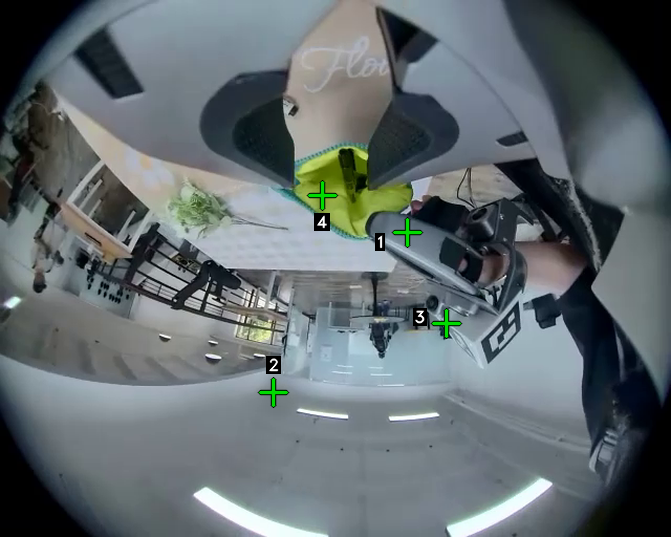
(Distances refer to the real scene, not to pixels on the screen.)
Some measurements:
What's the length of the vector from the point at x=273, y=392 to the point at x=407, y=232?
approximately 604.0 cm
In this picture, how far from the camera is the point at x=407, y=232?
approximately 10.8 cm
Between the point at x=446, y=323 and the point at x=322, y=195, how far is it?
approximately 17.8 cm
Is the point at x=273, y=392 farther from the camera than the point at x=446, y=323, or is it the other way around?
the point at x=273, y=392
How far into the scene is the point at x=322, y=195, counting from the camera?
approximately 12.1 cm
